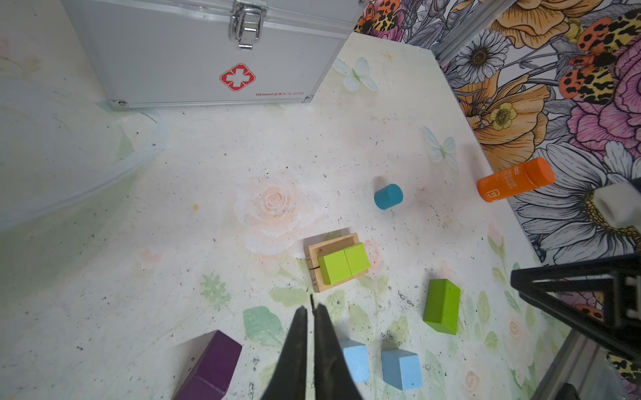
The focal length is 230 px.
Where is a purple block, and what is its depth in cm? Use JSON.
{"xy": [205, 385], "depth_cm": 17.6}
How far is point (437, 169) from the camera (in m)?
0.456
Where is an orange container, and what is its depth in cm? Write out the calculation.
Position in the image: (530, 175)
Endpoints: (511, 167), (519, 193)
Span in pixels = √((519 − 511)² + (193 − 167)²) = 27 px
Actual span ≈ 5.1 cm
Distance from the camera = focal length × actual span ÷ span in pixels = 230 × 5.1 ÷ 27 = 43.4 cm
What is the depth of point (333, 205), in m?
0.319
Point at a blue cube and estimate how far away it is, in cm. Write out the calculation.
Position in the image: (401, 364)
Endpoints: (383, 371), (420, 368)
Span in pixels = √((420 − 383)² + (371 − 368)²) = 37 px
Actual span ≈ 4.2 cm
Distance from the camera = focal length × actual span ÷ span in pixels = 230 × 4.2 ÷ 37 = 26.1 cm
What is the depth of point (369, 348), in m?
0.273
